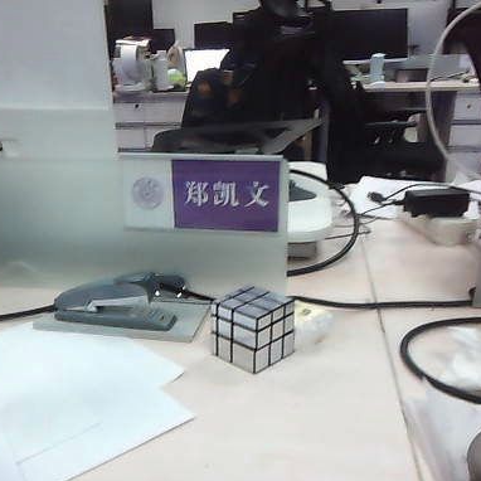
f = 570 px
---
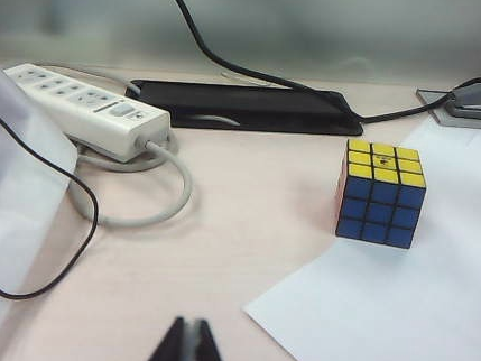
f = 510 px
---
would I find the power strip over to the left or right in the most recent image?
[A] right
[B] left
[B] left
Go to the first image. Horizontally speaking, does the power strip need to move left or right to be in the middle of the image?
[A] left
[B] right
[A] left
